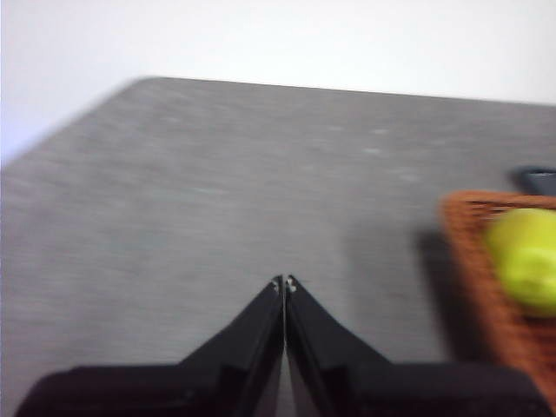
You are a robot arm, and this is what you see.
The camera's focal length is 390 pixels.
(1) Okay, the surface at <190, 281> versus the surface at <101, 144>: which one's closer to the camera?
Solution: surface at <190, 281>
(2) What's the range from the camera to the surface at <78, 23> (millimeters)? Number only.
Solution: 695
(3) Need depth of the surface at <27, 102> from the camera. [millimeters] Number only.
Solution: 772
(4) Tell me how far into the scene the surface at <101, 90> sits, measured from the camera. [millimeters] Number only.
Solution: 758
